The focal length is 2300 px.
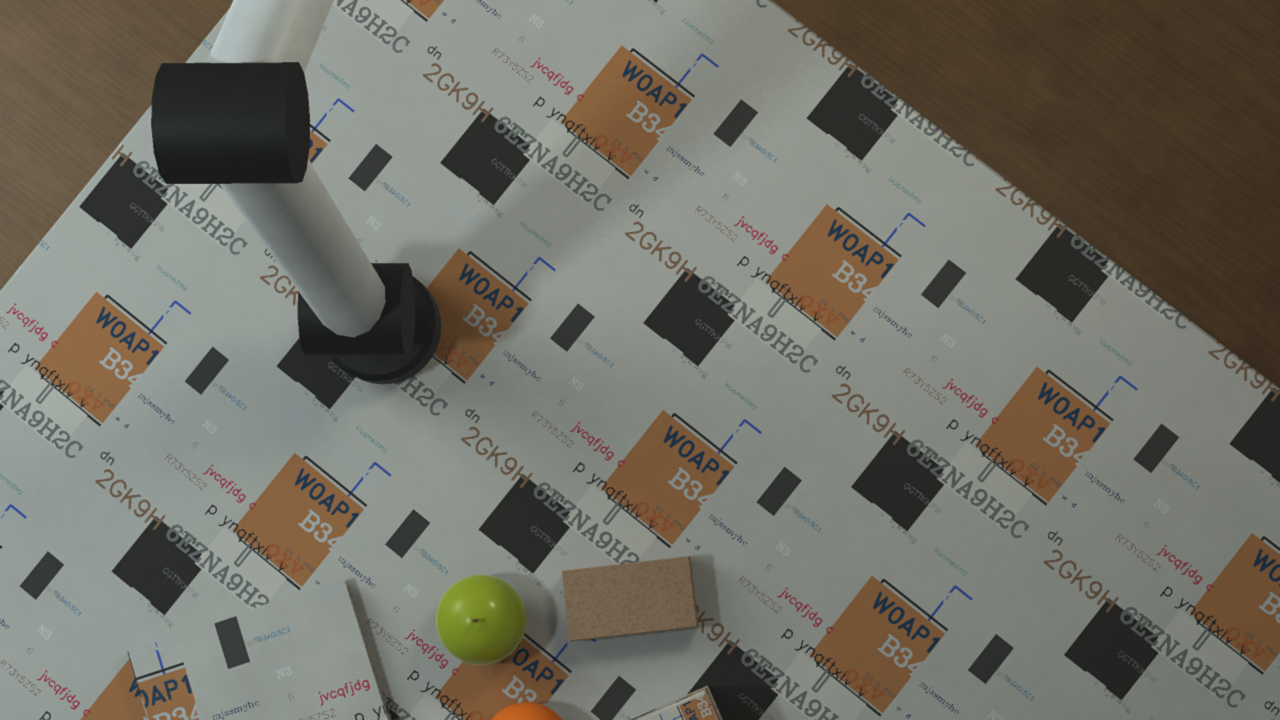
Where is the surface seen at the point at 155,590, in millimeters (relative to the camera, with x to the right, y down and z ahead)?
(-334, 159, 1589)

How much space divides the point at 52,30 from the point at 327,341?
954 mm

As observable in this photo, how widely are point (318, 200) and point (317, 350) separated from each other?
0.799 feet

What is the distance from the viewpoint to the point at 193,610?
1586mm

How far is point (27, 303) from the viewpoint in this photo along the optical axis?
1.613 meters

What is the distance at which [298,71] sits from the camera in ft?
3.759

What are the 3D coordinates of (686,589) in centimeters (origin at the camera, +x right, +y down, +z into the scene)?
(3.1, 15.4, 154.3)

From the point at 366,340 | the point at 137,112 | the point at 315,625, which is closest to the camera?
the point at 366,340

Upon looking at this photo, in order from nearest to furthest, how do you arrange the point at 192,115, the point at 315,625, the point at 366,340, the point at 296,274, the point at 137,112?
1. the point at 192,115
2. the point at 296,274
3. the point at 366,340
4. the point at 315,625
5. the point at 137,112

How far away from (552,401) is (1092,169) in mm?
826

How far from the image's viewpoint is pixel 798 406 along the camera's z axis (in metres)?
1.575

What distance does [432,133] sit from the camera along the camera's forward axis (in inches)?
63.29

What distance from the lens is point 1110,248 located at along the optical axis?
220.4 cm

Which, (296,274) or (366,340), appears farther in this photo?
(366,340)

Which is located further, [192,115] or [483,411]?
[483,411]

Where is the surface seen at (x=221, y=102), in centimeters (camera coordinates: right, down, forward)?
(-20.3, -12.5, 111.7)

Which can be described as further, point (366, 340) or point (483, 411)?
point (483, 411)

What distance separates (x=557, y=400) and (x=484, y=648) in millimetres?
181

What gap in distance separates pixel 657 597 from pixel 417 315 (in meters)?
0.250

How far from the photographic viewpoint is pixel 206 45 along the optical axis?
162.3 cm

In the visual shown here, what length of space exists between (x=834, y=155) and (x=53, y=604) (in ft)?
2.043

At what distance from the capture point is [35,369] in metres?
1.608

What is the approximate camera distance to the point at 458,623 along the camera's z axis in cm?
152.1
